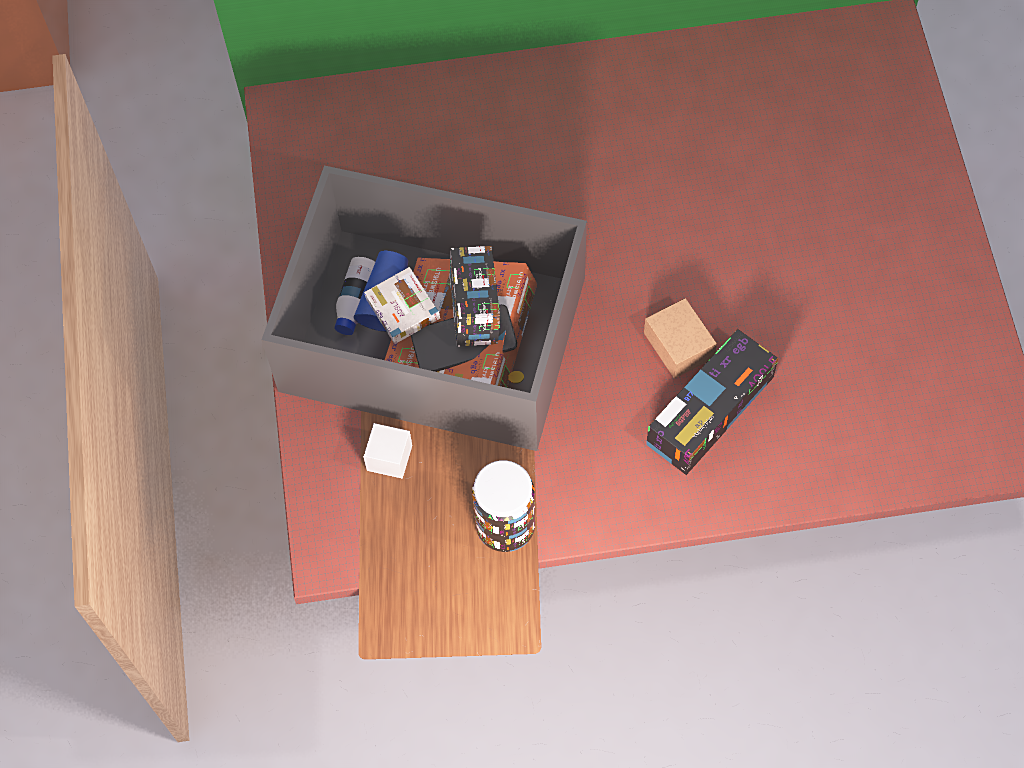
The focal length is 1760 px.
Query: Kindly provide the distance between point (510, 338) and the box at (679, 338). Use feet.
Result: 0.8 ft.
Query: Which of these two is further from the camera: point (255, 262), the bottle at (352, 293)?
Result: Point (255, 262).
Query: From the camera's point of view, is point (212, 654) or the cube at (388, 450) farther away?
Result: Point (212, 654).
